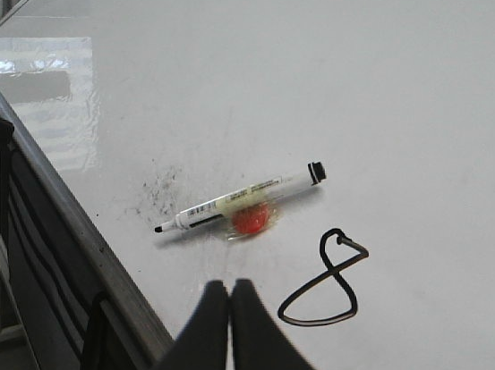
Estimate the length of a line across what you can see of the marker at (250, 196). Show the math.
Physical size ≈ 13.7 cm
Endpoints: (156, 232), (323, 170)
Size in the image = √((323 - 156)² + (232 - 170)²) = 178 px
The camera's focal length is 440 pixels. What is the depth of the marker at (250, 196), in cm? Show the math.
Distance from the camera = focal length × physical size / size in the image = 440 × 13.7 / 178 = 33.9 cm
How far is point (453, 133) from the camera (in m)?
0.284
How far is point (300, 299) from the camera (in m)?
0.279
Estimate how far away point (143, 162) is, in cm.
42.3
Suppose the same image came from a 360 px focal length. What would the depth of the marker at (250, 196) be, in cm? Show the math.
Distance from the camera = focal length × physical size / size in the image = 360 × 13.7 / 178 = 27.7 cm
